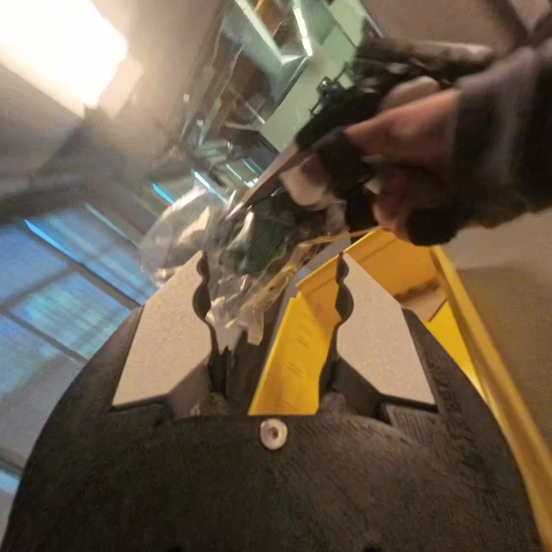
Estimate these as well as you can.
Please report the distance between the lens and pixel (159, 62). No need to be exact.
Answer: 2414 millimetres
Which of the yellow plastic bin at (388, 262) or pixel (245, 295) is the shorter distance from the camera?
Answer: pixel (245, 295)
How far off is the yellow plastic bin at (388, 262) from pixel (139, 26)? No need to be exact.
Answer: 3264 millimetres
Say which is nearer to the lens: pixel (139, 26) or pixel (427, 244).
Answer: pixel (427, 244)
